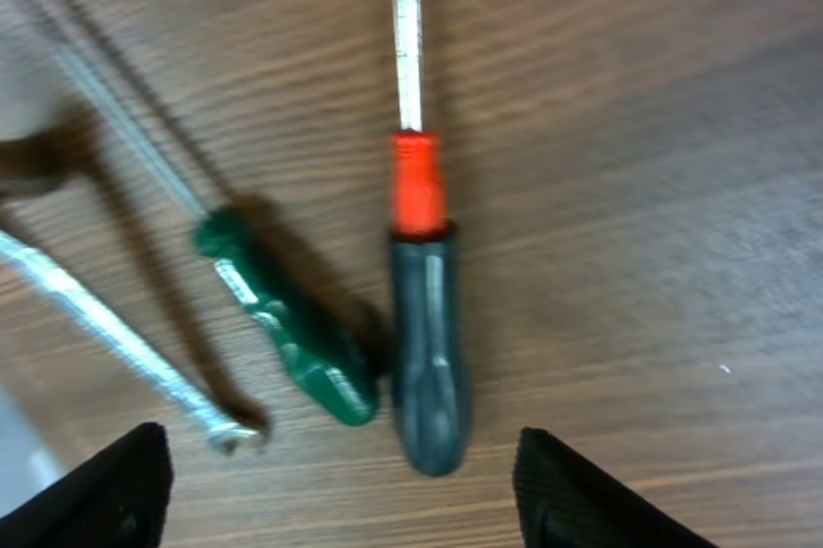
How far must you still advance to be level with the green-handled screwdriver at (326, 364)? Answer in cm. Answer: 4.1
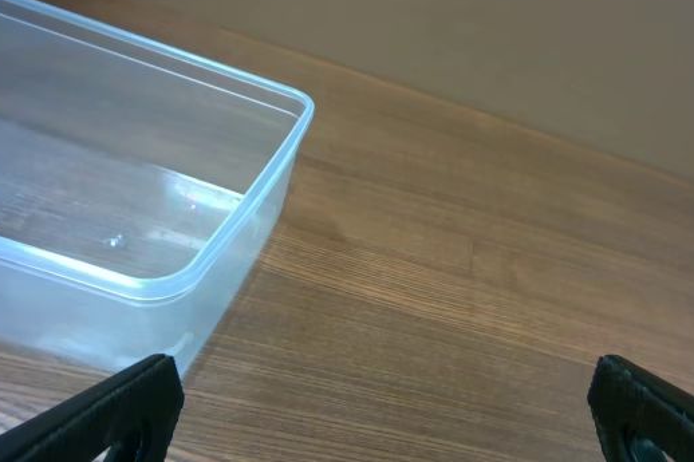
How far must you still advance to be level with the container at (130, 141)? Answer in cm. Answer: 25.6
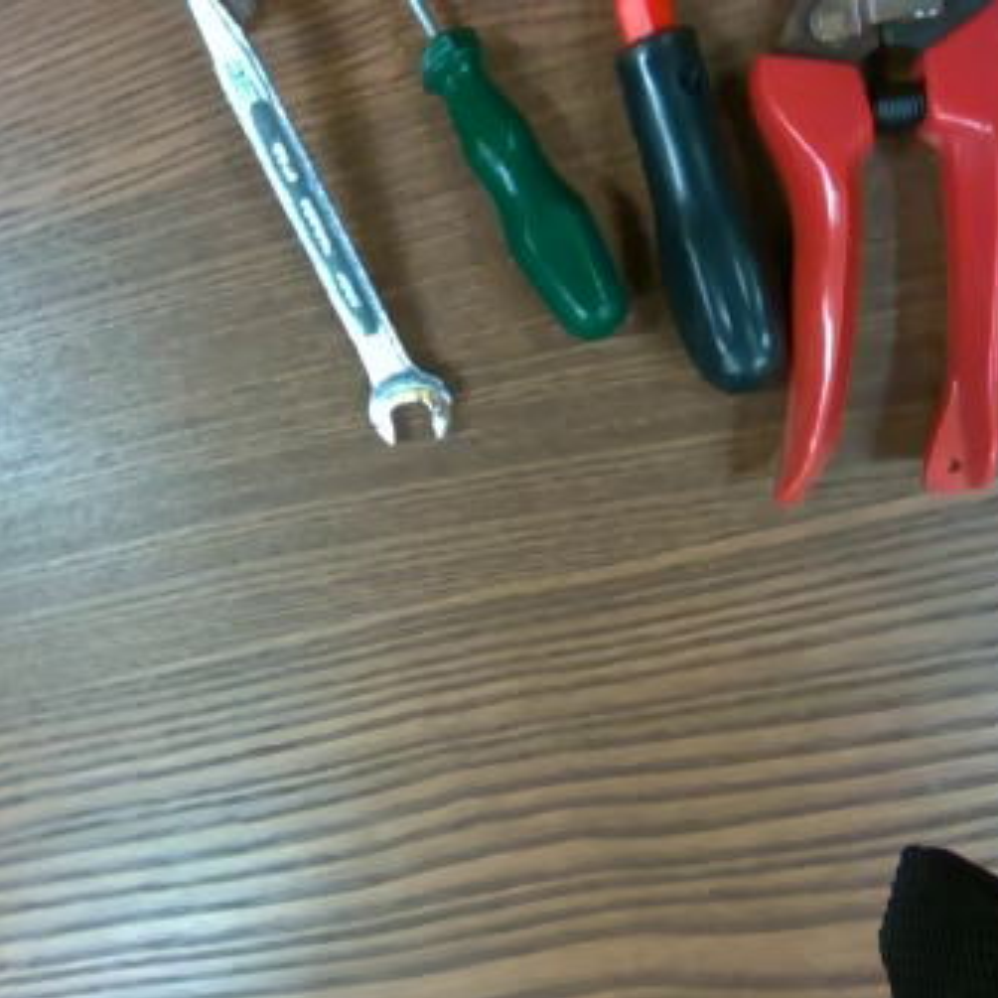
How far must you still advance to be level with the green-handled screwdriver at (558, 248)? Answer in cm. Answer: 14.3
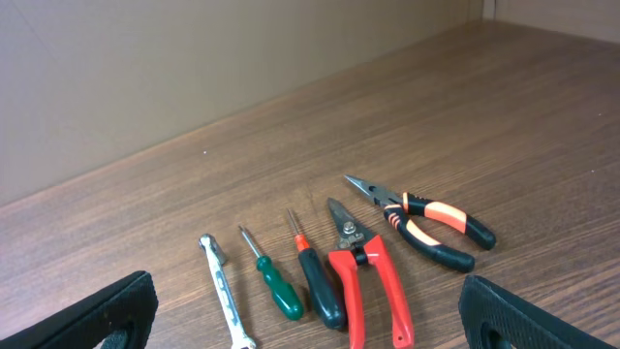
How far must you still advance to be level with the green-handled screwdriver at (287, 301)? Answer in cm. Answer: 11.7
